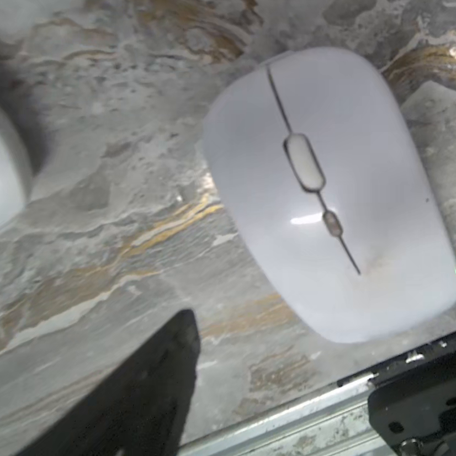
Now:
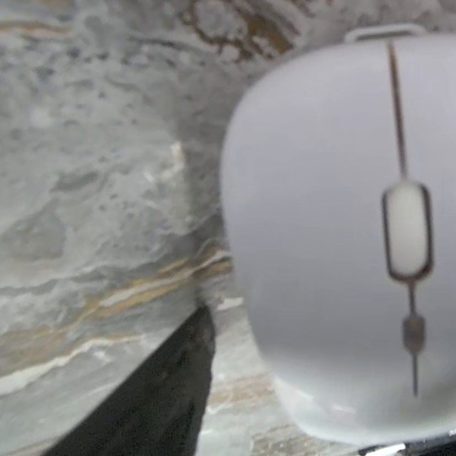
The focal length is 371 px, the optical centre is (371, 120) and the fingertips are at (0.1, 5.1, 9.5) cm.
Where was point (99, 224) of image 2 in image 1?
[131, 180]
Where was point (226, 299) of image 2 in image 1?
[218, 236]
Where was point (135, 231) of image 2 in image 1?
[155, 184]
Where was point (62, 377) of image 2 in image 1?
[104, 310]
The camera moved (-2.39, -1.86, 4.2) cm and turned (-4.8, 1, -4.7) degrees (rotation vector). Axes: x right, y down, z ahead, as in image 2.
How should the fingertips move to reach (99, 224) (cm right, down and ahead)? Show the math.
Match in image 1: (131, 180)
Lens distortion: small
Without the rotation = (131, 180) rotated by (4.8, -1, 4.7) degrees = (121, 129)
Disparity in y = 129 - 224 = -95 px
Pixels from centre = 129 - 120 = 9 px
Depth = (focal length * move down - pixels from centre * move ahead) / disparity = (371 * (-1.86) - 9 * 4.2) / (-95) = (-690.06 - 37.8) / (-95) = -727.86 / (-95) = 7.7 cm
Right of the camera = (x - centre x) * depth / focal length = (99 - 371) * 7.7 / 371 = -5.6 cm
Down from the camera = (y - centre y) * depth / focal length = (224 - 120) * 7.7 / 371 = 2.2 cm
Offset = (right, down, depth) - fingertips = (-5.6, 2.2, 7.7) - (0.1, 5.1, 9.5) = (-5.7, -2.9, -1.8) cm
Is that point where the fingertips would close? no
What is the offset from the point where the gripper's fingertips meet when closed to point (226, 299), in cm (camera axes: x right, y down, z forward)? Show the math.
Match in image 1: (218, 236)
Lens distortion: small
Without the rotation = (218, 236) rotated by (4.8, -1, 4.7) degrees = (206, 191)
Disparity in y = 191 - 299 = -108 px
Pixels from centre = 191 - 120 = 71 px
Depth = (focal length * move down - pixels from centre * move ahead) / disparity = (371 * (-1.86) - 71 * 4.2) / (-108) = (-690.06 - 298.2) / (-108) = -988.26 / (-108) = 9.2 cm
Right of the camera ~ -3.6 cm
Down from the camera ~ 4.1 cm
Offset = (right, down, depth) - fingertips = (-3.6, 4.1, 9.2) - (0.1, 5.1, 9.5) = (-3.7, -1.0, -0.3) cm
Is that point where the fingertips would close? maybe
